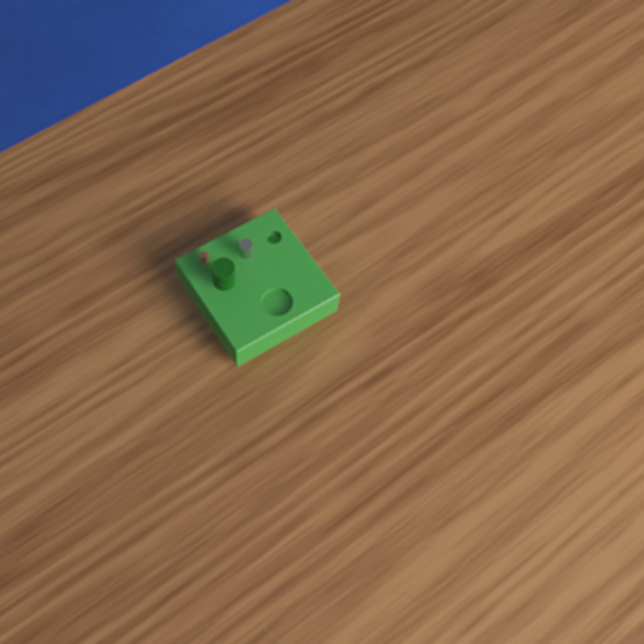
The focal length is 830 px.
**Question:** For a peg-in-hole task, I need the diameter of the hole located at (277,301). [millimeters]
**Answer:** 20 millimeters

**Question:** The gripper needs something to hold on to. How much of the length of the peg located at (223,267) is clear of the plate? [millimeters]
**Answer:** 16 millimeters

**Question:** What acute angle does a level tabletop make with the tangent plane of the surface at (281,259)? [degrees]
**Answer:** 0 degrees

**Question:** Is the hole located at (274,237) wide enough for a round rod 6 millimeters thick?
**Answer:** Yep

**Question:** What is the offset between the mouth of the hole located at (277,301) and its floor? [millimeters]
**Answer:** 4 millimeters

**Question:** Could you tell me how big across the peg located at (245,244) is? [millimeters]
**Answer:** 8 millimeters

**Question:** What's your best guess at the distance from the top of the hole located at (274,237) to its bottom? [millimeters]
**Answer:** 5 millimeters

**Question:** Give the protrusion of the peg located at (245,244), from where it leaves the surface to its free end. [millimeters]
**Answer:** 11 millimeters

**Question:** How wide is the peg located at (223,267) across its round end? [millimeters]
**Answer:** 14 millimeters

